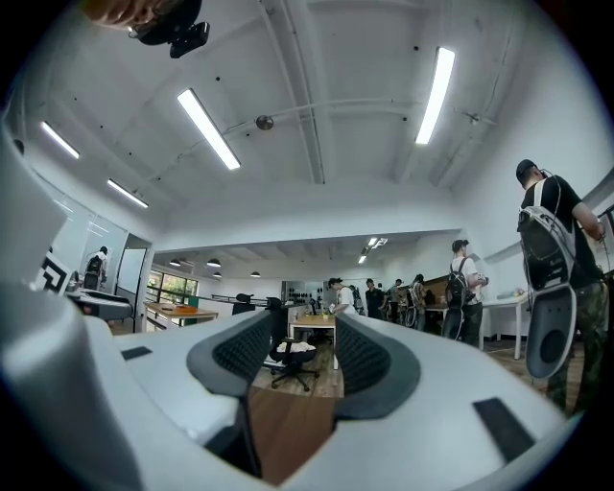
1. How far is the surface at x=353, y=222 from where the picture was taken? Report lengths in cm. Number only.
244.8
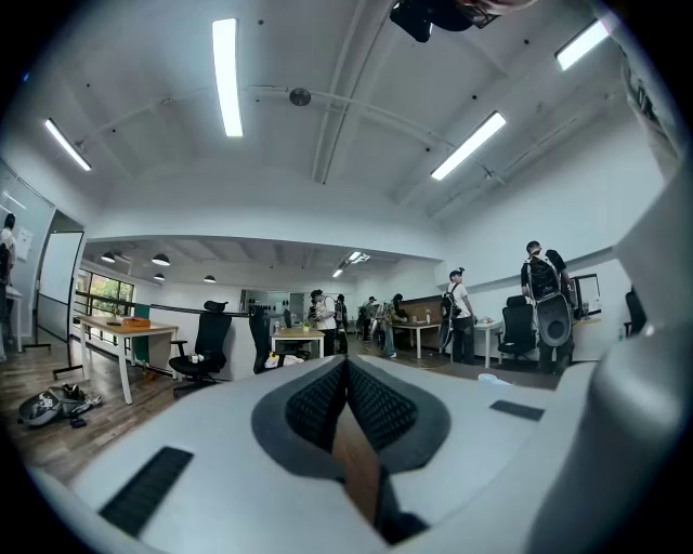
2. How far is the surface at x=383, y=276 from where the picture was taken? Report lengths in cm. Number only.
591.7
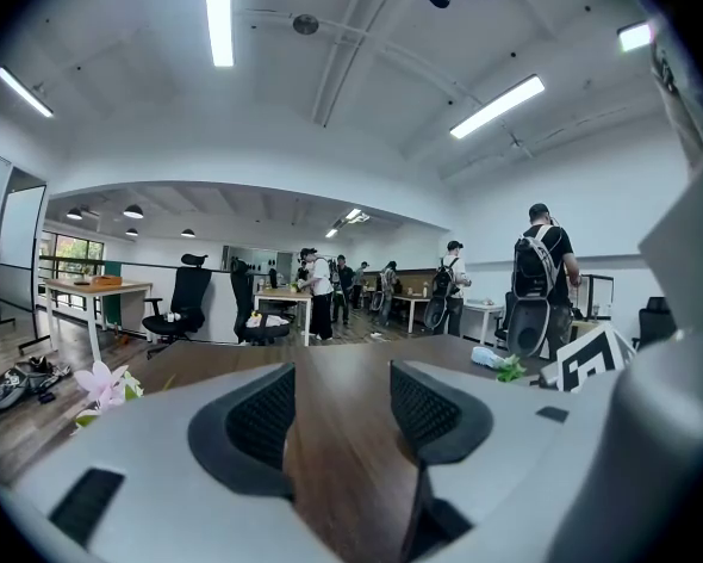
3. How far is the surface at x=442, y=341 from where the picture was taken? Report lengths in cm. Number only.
75.8
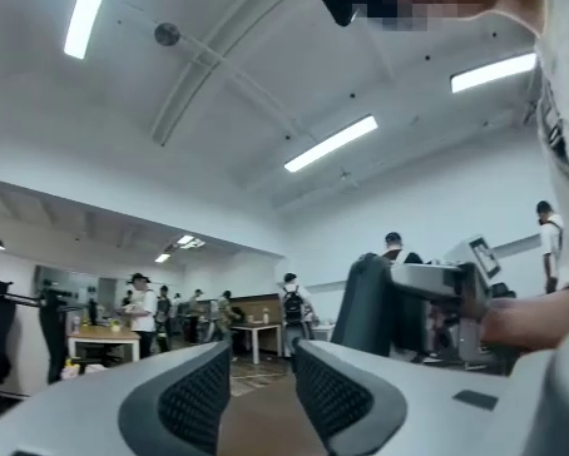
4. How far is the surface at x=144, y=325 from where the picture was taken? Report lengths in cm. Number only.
191.6
